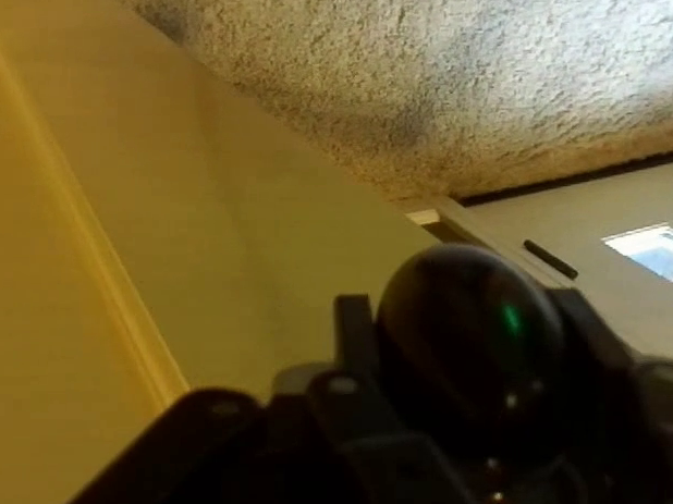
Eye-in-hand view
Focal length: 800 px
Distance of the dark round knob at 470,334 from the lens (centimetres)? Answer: 14
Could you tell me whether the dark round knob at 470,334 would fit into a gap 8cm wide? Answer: yes
